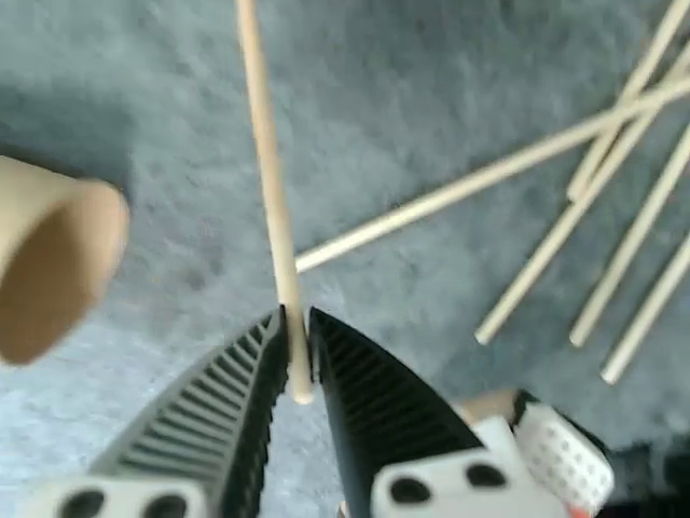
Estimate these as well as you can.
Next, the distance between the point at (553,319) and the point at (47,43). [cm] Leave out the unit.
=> 23.2
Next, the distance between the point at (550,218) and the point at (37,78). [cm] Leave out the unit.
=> 19.9
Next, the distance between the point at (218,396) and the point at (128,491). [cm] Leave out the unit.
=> 2.7
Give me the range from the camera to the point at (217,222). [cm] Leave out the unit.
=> 19.8
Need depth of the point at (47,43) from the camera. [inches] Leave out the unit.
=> 6.5
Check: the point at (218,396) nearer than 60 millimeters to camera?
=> nope
